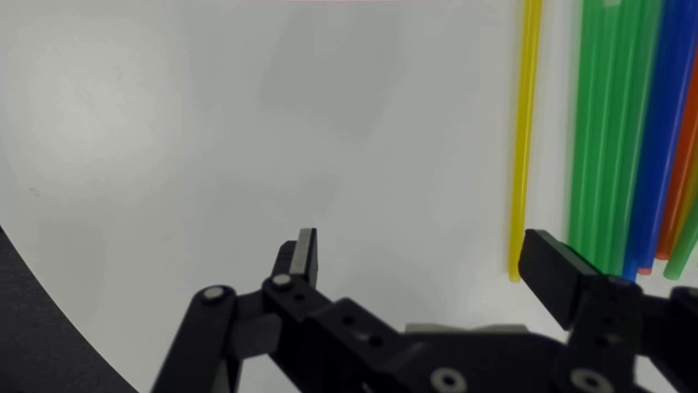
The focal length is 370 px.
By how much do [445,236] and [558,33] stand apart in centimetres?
13.9

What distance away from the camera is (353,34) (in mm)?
208

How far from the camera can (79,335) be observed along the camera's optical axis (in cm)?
185.8

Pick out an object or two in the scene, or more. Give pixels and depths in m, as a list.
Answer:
- orange straw [684,163]: 0.207 m
- single yellow straw [524,137]: 0.218 m

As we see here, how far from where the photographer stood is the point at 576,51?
0.191m

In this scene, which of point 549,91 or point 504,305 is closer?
point 549,91

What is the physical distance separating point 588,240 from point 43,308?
2.278 meters

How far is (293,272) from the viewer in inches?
4.76

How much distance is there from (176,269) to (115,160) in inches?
4.32

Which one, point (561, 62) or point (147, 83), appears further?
point (147, 83)

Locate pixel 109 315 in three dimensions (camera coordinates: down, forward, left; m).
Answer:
(0.128, 0.399, 0.250)

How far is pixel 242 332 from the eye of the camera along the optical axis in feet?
0.339

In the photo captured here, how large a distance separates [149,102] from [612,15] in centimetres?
27.6

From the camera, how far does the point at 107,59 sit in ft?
0.814

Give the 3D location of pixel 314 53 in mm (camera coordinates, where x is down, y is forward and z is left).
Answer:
(-83, 218, 17)

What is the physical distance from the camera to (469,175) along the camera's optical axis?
9.33 inches

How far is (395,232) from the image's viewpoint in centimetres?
27.1

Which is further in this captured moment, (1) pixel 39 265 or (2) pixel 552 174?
(1) pixel 39 265
